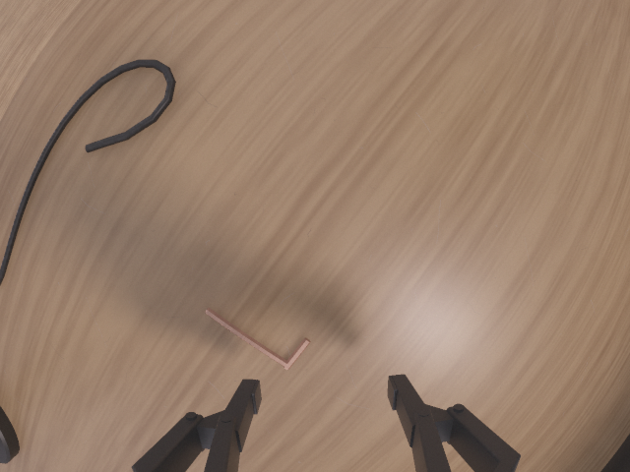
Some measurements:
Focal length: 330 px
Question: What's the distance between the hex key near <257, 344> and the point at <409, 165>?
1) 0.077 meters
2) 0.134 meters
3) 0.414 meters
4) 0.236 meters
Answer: 2

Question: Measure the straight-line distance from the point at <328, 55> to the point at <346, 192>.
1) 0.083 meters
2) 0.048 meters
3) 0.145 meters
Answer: 1

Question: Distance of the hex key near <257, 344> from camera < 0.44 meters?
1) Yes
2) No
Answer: 1

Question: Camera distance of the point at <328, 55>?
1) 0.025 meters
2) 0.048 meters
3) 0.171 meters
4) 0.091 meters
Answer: 3

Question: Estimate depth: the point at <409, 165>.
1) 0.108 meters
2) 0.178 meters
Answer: 2

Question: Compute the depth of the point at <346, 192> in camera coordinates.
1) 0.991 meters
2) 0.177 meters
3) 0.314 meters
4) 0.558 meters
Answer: 2

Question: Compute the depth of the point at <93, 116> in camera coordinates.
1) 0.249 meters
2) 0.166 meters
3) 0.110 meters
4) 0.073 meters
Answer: 2

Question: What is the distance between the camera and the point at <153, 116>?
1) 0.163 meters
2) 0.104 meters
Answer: 1

